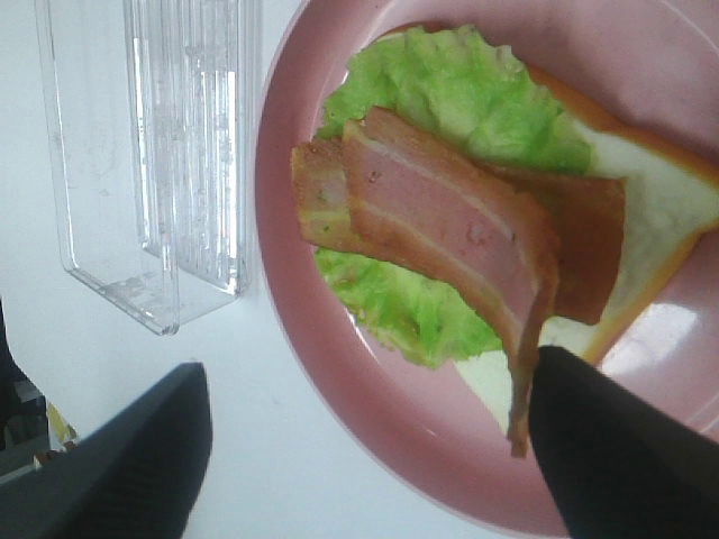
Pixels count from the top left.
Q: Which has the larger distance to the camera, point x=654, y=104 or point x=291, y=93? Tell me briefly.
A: It's point x=291, y=93.
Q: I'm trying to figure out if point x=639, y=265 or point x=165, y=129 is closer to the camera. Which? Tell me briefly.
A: That would be point x=639, y=265.
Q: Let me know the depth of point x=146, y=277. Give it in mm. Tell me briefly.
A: That's 356 mm.
